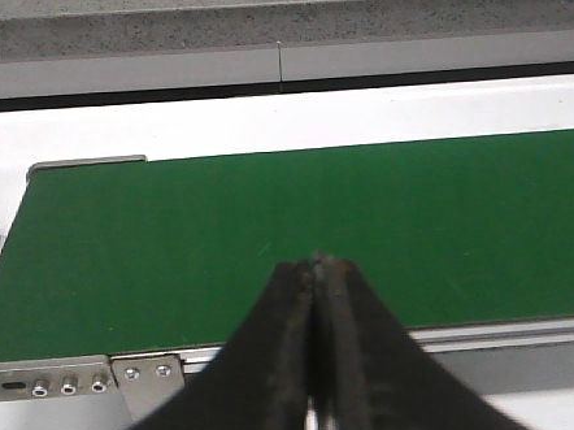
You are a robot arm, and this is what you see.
I want to know how far the surface at (25, 387) is from the camera. Give it in millimetres. 334
What's the distance to the surface at (9, 260) from the camera position, in millimetres? 381
From this vantage point, how far off is the surface at (443, 157), in millimetres? 421
What's the range from the camera to the surface at (70, 377), in millimetres? 331
depth check: the surface at (520, 48) beyond the surface at (98, 422)? Answer yes or no. Yes.
Any idea how far the surface at (218, 398) is from the surface at (520, 48), in millimetres? 583
I want to know how far the surface at (218, 398) is from the camera. Give it in millimetres. 75
Distance, the surface at (98, 422) to the surface at (70, 377), in millimetres? 64
